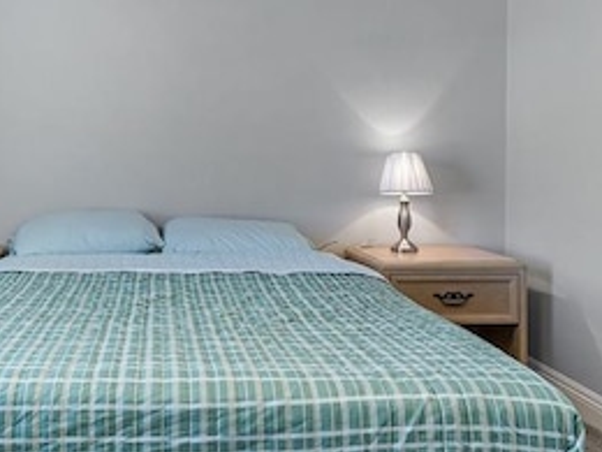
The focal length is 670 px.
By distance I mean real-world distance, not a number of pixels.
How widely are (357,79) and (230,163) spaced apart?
0.75 metres

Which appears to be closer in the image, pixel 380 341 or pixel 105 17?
pixel 380 341

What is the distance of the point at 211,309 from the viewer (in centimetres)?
208

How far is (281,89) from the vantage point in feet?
11.1

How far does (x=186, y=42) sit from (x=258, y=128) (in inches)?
21.8

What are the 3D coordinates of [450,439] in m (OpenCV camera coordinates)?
(0.29, 0.44, 1.51)

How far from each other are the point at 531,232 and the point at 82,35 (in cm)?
234

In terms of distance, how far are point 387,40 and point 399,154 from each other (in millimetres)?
600

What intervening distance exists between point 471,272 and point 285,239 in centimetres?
79

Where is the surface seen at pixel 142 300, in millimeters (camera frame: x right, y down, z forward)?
(-521, 242, 2136)

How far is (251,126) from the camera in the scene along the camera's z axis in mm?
3364

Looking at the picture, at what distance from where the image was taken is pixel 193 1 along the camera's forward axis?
3252 millimetres

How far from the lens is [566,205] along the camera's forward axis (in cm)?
322

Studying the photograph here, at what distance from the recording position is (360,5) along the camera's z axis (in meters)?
3.44

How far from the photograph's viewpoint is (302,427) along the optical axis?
1440 millimetres

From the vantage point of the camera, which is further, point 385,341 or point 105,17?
point 105,17

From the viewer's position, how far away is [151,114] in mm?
3241

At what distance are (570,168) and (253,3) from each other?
1597mm

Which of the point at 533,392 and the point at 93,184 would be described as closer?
the point at 533,392

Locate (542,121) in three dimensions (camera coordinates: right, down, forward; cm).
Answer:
(105, -48, 336)

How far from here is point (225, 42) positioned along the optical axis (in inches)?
130
